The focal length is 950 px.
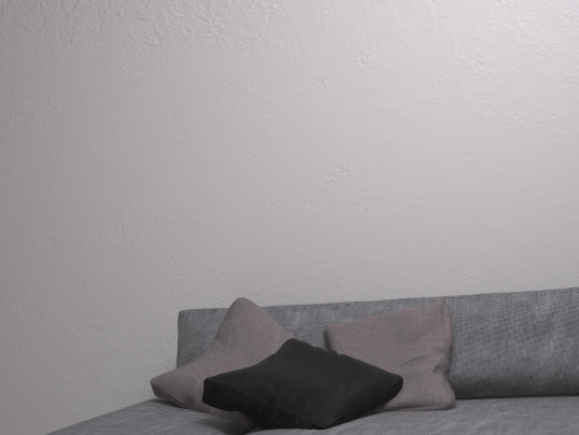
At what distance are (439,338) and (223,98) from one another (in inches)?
49.5

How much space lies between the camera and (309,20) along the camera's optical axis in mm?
3394

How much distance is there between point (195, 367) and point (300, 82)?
111cm

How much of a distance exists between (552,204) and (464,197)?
299 mm

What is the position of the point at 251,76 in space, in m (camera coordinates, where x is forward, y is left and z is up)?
(3.45, 0.13, 0.50)

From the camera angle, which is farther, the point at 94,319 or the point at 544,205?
the point at 94,319

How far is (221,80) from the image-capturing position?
3.48 meters

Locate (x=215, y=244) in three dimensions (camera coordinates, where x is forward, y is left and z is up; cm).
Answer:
(347, 26, -10)

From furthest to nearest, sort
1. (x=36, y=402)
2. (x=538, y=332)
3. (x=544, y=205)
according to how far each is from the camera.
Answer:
1. (x=36, y=402)
2. (x=544, y=205)
3. (x=538, y=332)

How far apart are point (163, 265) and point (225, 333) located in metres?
0.64

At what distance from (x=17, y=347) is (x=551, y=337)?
2014mm

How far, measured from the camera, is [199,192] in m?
3.49

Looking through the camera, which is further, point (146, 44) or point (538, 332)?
point (146, 44)

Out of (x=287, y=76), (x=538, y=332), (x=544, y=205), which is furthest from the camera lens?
(x=287, y=76)

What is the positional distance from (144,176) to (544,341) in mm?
1595

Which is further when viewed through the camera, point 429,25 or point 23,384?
point 23,384

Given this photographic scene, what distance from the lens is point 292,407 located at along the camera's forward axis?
8.01 feet

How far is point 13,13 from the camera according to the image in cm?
374

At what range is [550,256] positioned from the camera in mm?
3120

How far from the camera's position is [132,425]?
253 cm

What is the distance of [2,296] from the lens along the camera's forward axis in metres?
3.71

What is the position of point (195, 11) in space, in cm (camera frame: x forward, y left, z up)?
(352, 34, 75)

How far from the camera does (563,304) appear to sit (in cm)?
276
